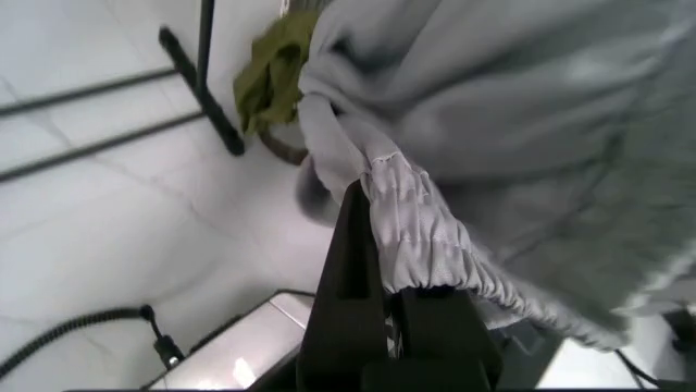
Q: The spot at pixel [298, 22] is how far from the camera, in centimetres? Format: JSON
A: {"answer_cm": 50.8}
Q: If I'm looking through this camera, how far away is the spot at pixel [234, 225], in centimetres? Format: JSON
A: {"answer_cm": 86.2}
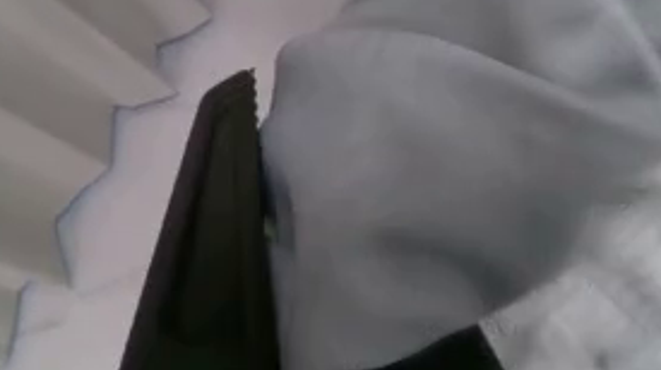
Q: The spot at pixel [106, 291] is how far from the camera, in centimetres? Format: JSON
A: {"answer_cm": 139.5}
Q: If I'm looking through this camera, how far away is the spot at pixel [152, 121], in centimetres? Format: JSON
A: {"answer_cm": 149.4}
